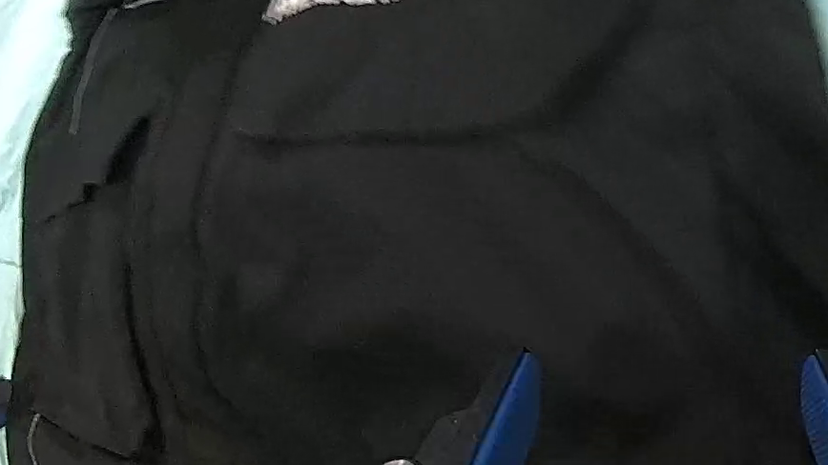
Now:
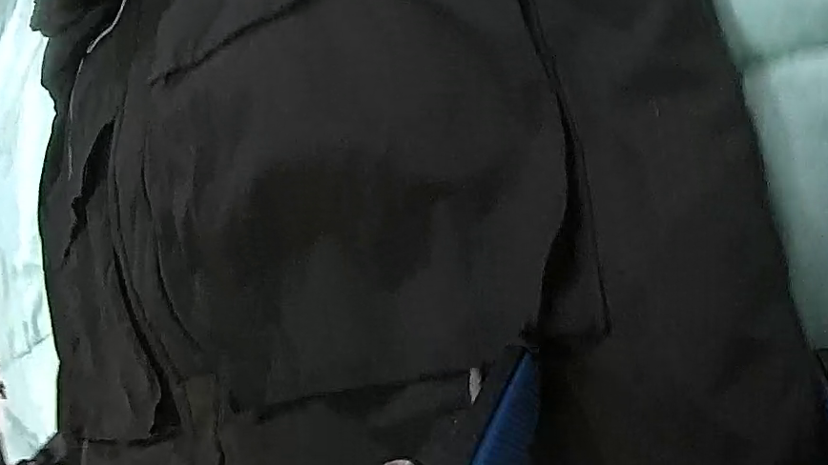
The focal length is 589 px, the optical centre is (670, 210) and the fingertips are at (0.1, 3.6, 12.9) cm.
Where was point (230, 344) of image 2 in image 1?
[281, 436]
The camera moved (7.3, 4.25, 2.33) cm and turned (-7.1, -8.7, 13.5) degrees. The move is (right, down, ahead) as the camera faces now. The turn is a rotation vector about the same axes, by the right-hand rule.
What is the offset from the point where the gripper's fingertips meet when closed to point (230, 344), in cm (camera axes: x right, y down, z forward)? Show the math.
Match in image 1: (281, 436)
Lens distortion: too large to triangulate
Depth ≈ 16.3 cm
Right of the camera ≈ -15.8 cm
Down from the camera ≈ 4.8 cm
Offset = (right, down, depth) - fingertips = (-15.8, 4.8, 16.3) - (0.1, 3.6, 12.9) = (-15.9, 1.2, 3.4) cm
If I closed now, would that point be between the fingertips? no
